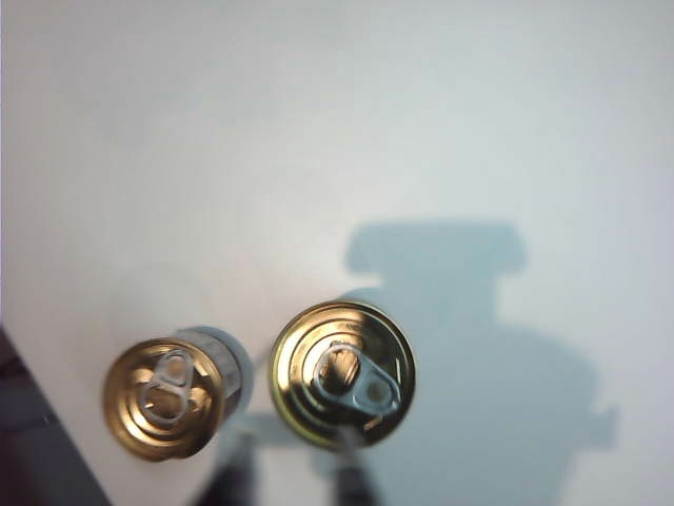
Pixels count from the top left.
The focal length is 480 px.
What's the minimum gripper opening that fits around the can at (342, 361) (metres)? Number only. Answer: 0.05
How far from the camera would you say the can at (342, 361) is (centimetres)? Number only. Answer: 17
